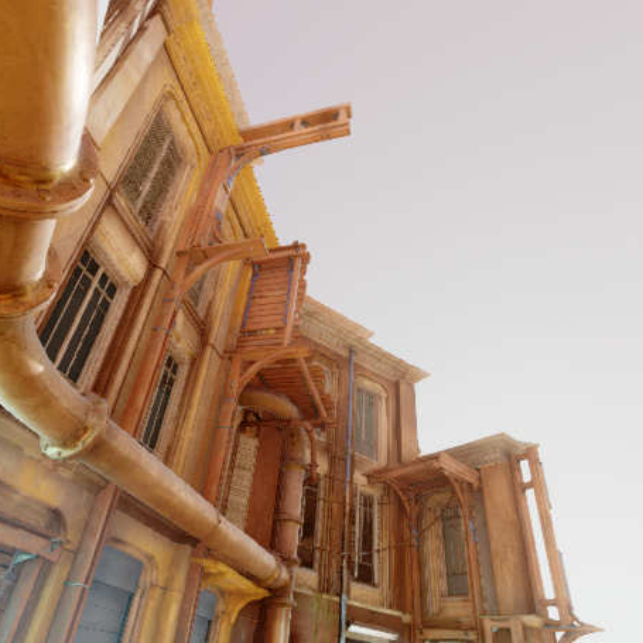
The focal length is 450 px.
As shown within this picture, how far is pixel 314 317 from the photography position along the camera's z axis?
50.4 feet

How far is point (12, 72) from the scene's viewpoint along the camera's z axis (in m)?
1.53

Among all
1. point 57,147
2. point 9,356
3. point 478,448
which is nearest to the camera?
point 57,147

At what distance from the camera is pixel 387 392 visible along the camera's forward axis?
54.3 feet

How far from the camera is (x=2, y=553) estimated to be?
168 inches

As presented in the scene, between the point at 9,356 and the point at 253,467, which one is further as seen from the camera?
the point at 253,467

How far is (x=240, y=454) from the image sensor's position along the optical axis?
1084 centimetres

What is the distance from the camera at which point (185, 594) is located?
683 cm

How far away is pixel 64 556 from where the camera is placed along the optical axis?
4836 millimetres

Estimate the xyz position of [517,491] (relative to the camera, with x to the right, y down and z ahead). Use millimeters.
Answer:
(5204, 4592, 12280)

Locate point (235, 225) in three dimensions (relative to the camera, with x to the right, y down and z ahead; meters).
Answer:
(-2.24, -2.38, 11.63)

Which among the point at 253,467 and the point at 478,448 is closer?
the point at 253,467

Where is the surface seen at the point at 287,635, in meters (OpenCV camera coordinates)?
(-0.73, 6.74, 9.00)

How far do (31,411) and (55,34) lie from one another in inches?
121

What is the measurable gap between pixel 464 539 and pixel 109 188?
11816 millimetres

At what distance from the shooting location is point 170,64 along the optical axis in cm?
913

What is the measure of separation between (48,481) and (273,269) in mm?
8072

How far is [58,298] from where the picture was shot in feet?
18.4

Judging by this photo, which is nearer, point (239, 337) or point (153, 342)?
point (153, 342)

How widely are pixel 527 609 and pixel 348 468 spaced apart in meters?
5.44

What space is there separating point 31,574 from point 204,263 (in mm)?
5524

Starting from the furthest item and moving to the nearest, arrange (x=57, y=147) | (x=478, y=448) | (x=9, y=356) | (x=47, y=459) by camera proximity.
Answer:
(x=478, y=448) → (x=47, y=459) → (x=9, y=356) → (x=57, y=147)

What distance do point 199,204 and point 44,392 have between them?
6562 mm
